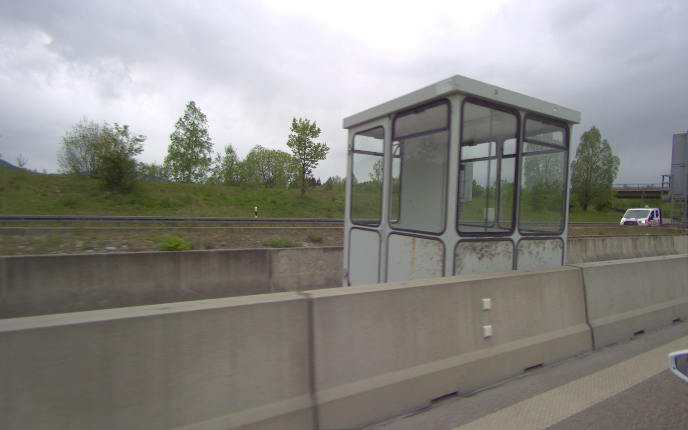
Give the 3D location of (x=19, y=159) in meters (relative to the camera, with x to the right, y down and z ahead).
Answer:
(-24.55, -4.18, 26.45)

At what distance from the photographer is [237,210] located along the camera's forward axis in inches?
998

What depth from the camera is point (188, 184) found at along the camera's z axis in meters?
28.6

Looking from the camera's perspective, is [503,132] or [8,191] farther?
[8,191]

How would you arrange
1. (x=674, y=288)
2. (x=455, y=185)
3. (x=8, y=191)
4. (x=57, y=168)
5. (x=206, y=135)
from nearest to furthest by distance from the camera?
(x=455, y=185), (x=674, y=288), (x=8, y=191), (x=57, y=168), (x=206, y=135)

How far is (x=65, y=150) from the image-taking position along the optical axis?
25.7 meters

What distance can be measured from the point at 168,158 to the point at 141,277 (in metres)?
30.2

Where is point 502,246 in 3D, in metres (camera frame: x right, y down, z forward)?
(1.82, 0.33, 4.12)

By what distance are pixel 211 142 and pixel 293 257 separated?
109ft

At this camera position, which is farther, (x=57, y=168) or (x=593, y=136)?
(x=593, y=136)

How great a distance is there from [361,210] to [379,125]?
26112mm

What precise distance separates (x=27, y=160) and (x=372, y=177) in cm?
4119

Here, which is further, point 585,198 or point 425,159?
point 585,198

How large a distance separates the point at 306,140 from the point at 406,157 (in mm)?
25769

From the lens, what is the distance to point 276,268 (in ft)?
20.3

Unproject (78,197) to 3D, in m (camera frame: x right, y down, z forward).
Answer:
(-15.63, -1.09, 20.60)

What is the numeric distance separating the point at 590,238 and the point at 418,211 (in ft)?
28.4

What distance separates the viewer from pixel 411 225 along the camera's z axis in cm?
622

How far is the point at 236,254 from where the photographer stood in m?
5.85

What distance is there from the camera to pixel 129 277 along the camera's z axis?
5.05 metres

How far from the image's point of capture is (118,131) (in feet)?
77.4

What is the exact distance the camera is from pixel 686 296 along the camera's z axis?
18.5 ft

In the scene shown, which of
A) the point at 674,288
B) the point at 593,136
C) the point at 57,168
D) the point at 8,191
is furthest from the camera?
the point at 593,136
